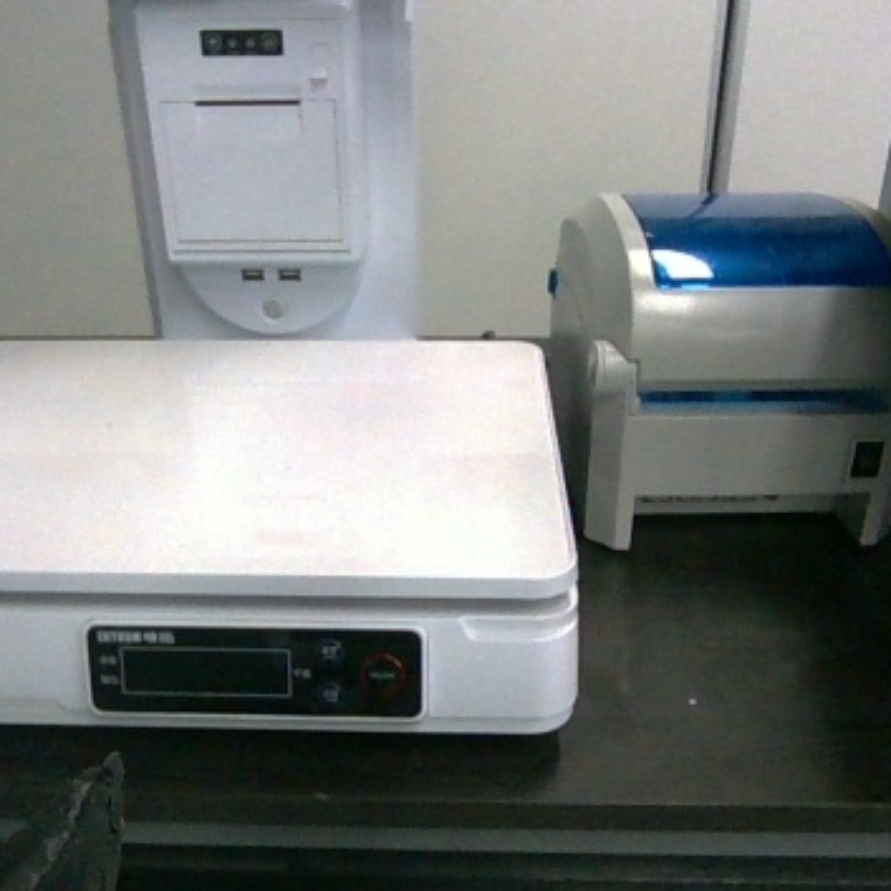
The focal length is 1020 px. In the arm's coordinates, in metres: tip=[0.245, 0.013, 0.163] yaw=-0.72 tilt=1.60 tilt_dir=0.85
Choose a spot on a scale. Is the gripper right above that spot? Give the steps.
Scale: at (417, 586)
Going straight down, the gripper lands: below the picture
Gap right in the picture ~ -0.017 m
Gap up in the picture ~ 0.256 m
Picture right, in the arm's axes = (cos(yaw), sin(yaw)) = (cos(-0.72), sin(-0.72)) = (0.752, -0.659)
Picture up, in the arm's axes = (-sin(yaw), cos(yaw)) = (0.659, 0.752)
Move = gap right * picture right + gap up * picture up = -0.017 * (0.752, -0.659) + 0.256 * (0.659, 0.752) = (0.156, 0.204) m
Goal = tip + move = (0.245, 0.013) + (0.156, 0.204) = (0.401, 0.217) m
Length of the move = sqrt(0.156**2 + 0.204**2) = 0.257 m
Lined up (within 0.02 m)? 0.257 >= 0.02, so no
